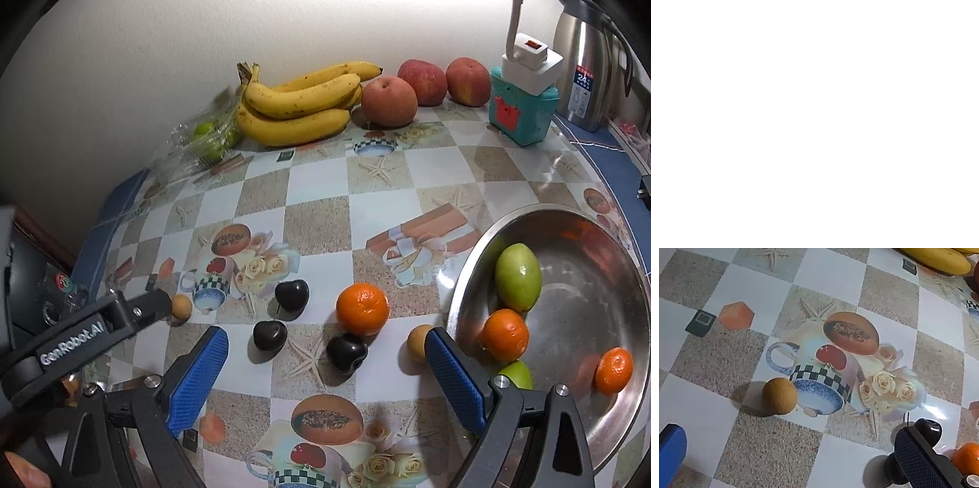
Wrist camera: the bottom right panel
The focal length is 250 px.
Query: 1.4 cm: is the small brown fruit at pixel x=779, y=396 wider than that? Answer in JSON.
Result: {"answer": true}
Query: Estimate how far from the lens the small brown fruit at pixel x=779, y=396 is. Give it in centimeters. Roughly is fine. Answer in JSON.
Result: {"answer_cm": 17}
